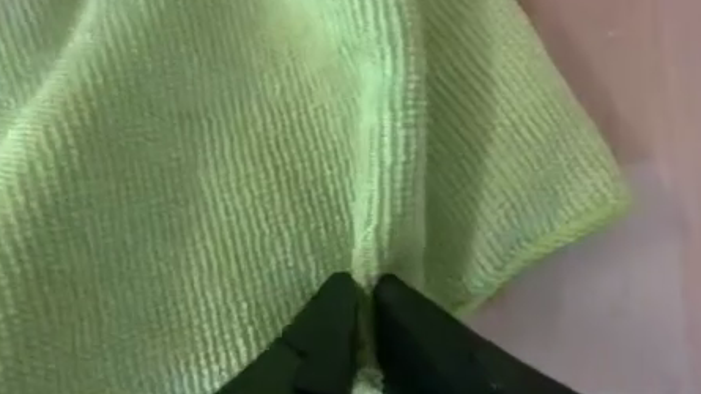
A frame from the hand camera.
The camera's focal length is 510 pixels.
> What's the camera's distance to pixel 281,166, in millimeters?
Pixel 281,166 sits about 120 mm away.
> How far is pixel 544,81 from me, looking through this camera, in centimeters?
It's roughly 12.1 cm from the lens.
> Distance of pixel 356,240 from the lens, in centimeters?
Maybe 11.4 cm.
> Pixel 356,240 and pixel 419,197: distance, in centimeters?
I get 1.7 cm.
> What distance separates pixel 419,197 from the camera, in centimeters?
That's 11.2 cm.
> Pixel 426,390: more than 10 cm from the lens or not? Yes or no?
No
